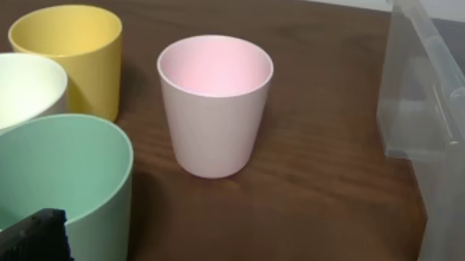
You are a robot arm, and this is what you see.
If a pointer moved straight across the picture from right to left, would it pass the white cup at x=2, y=89 before the pink cup at x=214, y=68? Answer in JSON.
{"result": "no"}
If the photo were rotated 180 degrees, which side of the pink cup at x=214, y=68 would the green cup at x=57, y=164 be on, right or left? Answer in JSON.
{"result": "right"}
